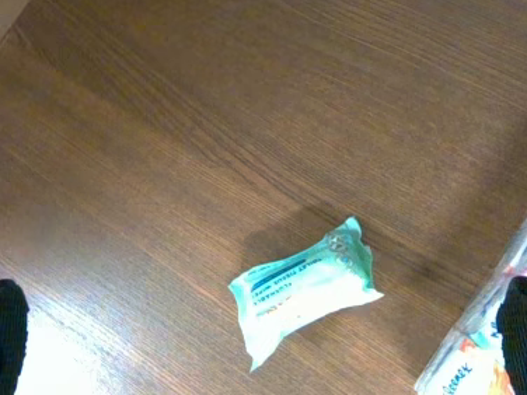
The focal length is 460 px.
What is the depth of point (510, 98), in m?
0.395
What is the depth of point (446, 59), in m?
0.416
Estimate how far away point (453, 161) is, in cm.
38.8
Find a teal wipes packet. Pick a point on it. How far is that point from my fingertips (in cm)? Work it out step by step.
Where the fingertips would meet: at (276, 305), depth ≈ 9.5 cm
Teal wipes packet: at (290, 290), depth ≈ 34.4 cm
Forward = object depth − fingertip depth = 34.4 − 9.5 = 24.9 cm
Right of the fingertips ≈ 0.8 cm
Down from the fingertips ≈ 7.7 cm
Total distance = √(forward² + right² + down²) = √(24.9² + 0.8² + 7.7²) = 26.1 cm
